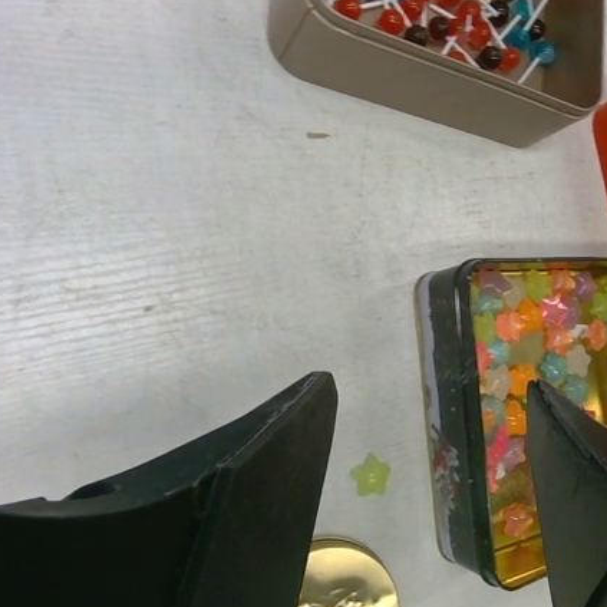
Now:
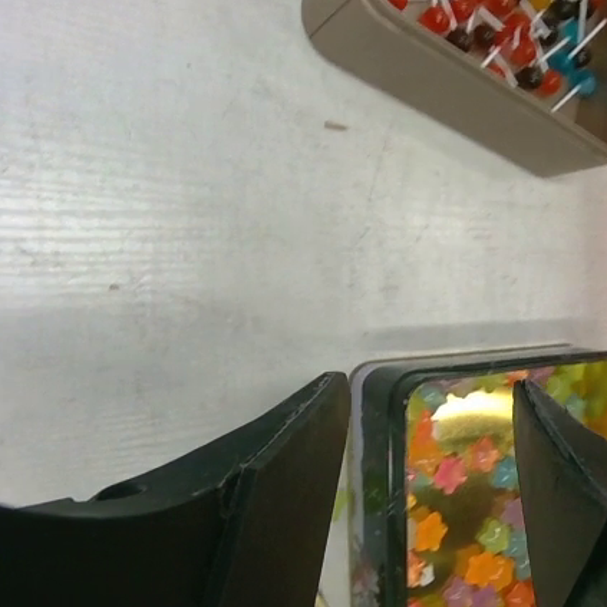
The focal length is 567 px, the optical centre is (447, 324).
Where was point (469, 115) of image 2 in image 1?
[437, 101]
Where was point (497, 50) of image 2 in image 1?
[453, 39]
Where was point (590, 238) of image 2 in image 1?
[579, 197]
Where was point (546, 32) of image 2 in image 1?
[496, 13]
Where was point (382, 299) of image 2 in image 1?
[389, 284]
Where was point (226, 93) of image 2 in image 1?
[214, 124]
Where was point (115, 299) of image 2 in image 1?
[151, 319]
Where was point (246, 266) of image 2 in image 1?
[259, 273]
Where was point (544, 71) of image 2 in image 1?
[502, 49]
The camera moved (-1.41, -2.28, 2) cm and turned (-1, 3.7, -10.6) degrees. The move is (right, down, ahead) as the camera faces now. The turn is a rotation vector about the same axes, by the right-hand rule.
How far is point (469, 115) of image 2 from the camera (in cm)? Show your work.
Same point in image 1: (437, 101)
Lens distortion: small
Without the rotation = (437, 101) rotated by (1, -3.7, 10.6) degrees = (443, 88)
Parallax in y = 88 - 115 = -27 px
Pixels from centre = 88 - 324 = -236 px
Depth = (focal length × move down - pixels from centre × move ahead) / parallax = (567 × (-2.28) - (-236) × 2) / (-27) = (-1292.76 - (-472)) / (-27) = -820.76 / (-27) = 30.4 cm
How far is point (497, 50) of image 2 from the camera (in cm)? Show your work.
Same point in image 1: (453, 39)
Lens distortion: small
Without the rotation = (453, 39) rotated by (1, -3.7, 10.6) degrees = (470, 30)
Parallax in x = 470 - 497 = -27 px
Pixels from centre = 470 - 447 = 23 px
Depth = (focal length × move right - pixels from centre × move ahead) / parallax = (567 × (-1.41) - 23 × 2) / (-27) = (-799.47 - 46) / (-27) = -845.47 / (-27) = 31.3 cm
